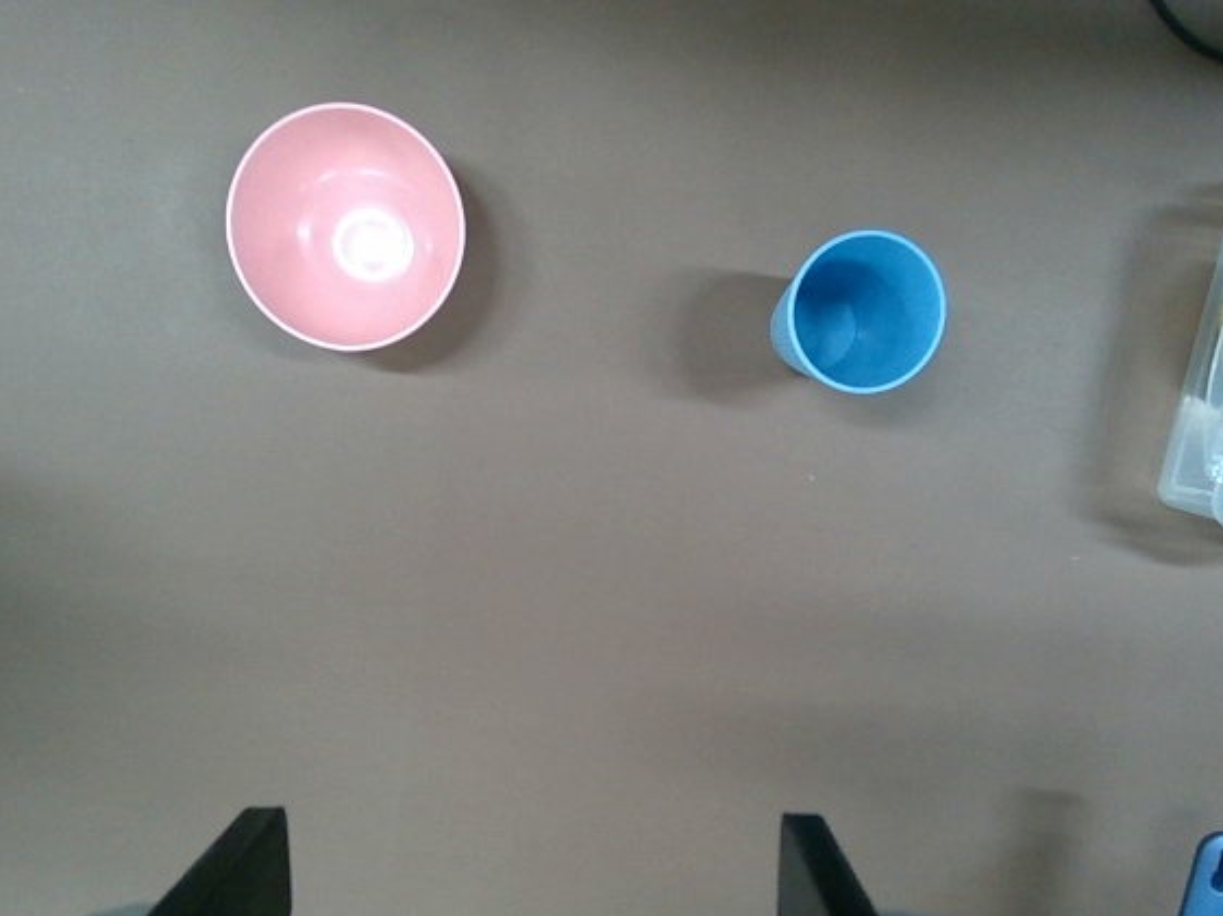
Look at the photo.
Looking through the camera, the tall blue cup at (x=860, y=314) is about 530 mm away.
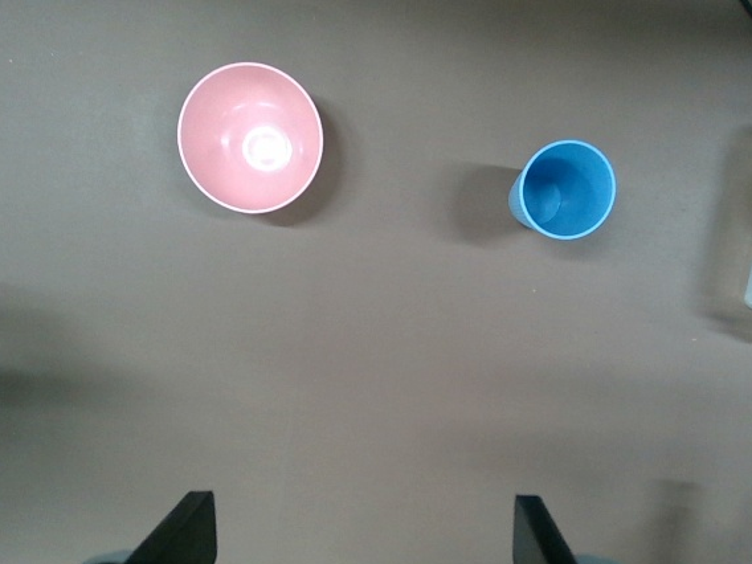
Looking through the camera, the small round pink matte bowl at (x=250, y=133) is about 515 mm away.
